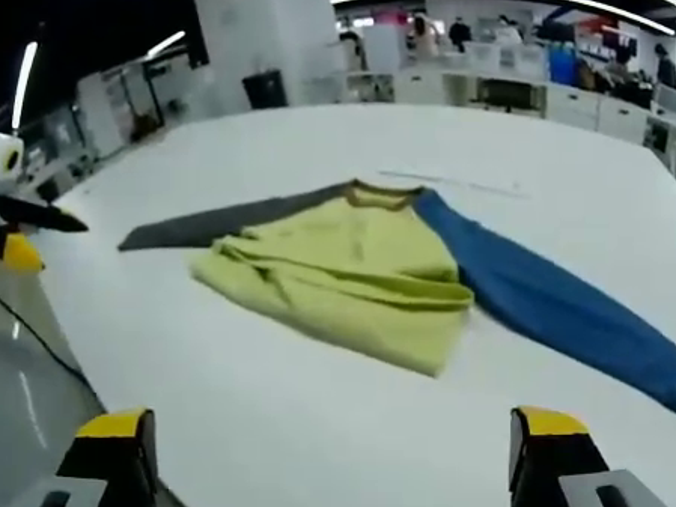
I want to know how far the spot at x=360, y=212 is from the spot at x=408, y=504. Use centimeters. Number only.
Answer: 37.8
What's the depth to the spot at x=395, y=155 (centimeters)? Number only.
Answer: 65.5
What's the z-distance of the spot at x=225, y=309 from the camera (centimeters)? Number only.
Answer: 35.5
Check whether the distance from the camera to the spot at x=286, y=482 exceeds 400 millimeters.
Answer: Nope
